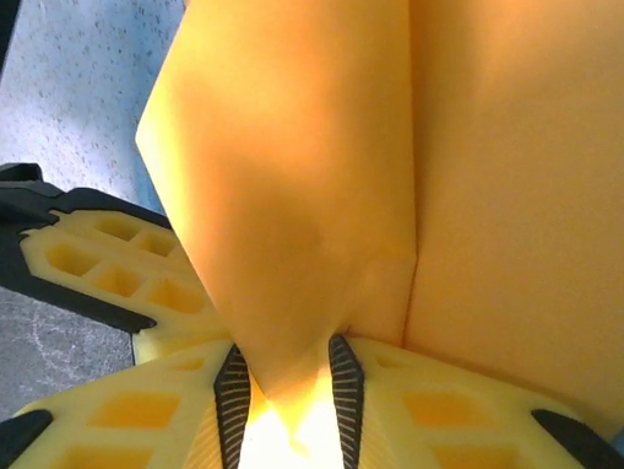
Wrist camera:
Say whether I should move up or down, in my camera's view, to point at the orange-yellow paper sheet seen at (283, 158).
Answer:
Up.
